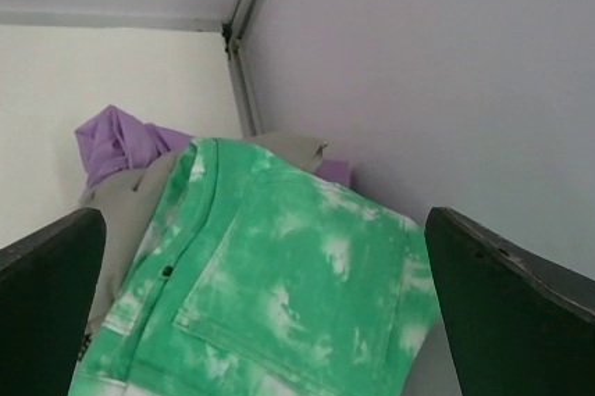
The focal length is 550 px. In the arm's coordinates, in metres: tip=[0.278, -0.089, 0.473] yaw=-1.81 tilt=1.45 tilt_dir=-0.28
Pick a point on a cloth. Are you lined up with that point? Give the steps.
Cloth: pixel (270, 318)
Where the gripper would land if lowered straight down: (151, 373)
Offset right in the image ≈ 0.077 m
Offset up in the image ≈ 0.039 m
Image right, in the arm's axes = (cos(yaw), sin(yaw)) = (cos(-1.81), sin(-1.81)) = (-0.237, -0.972)
Image up, in the arm's axes = (-sin(yaw), cos(yaw)) = (0.972, -0.237)
Move = offset right · image right + offset up · image up = 0.077 · (-0.237, -0.972) + 0.039 · (0.972, -0.237) = (0.020, -0.084) m
Target = tip + move = (0.278, -0.089) + (0.020, -0.084) = (0.298, -0.173) m
Distance to move = √(0.020² + (-0.084)²) = 0.086 m
Lined up (within 0.02 m)? 0.086 ≥ 0.02, so no
